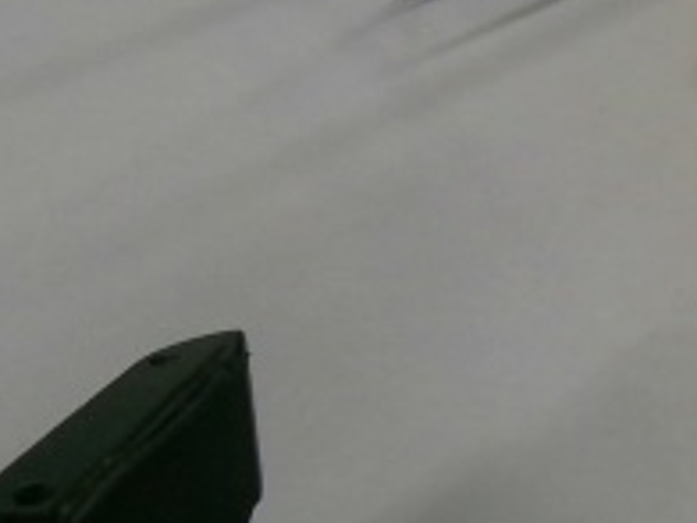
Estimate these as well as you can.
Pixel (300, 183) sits 191 mm from the camera.
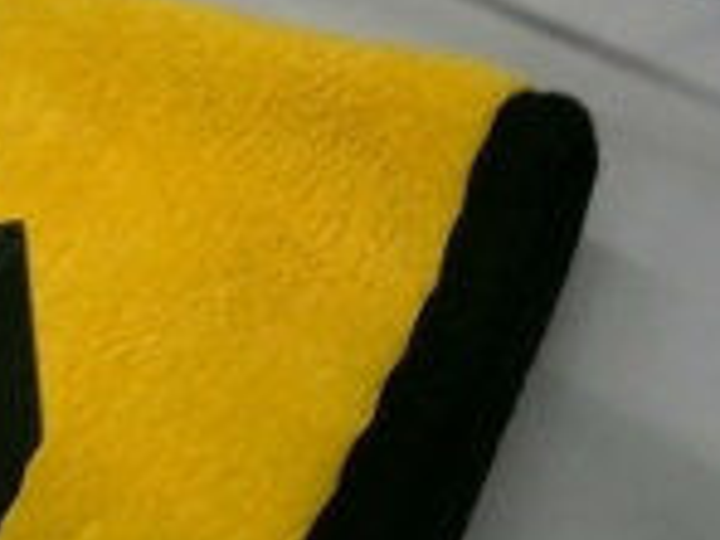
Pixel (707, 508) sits 136 mm from the camera.
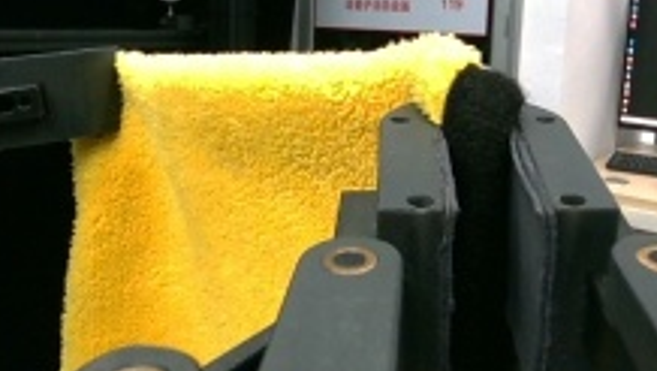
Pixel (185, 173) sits 182 mm from the camera.
